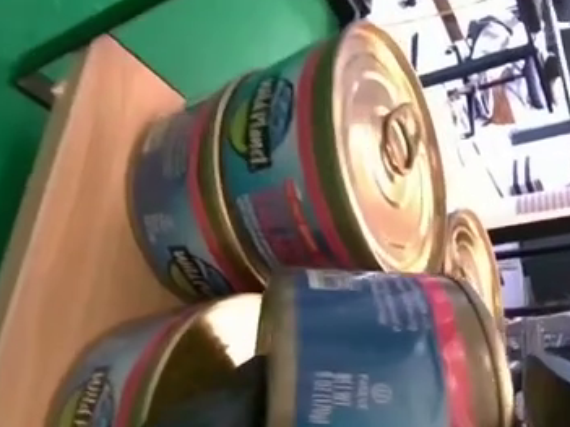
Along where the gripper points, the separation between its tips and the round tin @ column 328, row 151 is 5 cm.
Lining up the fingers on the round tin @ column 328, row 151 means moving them 2 cm left and 4 cm up.
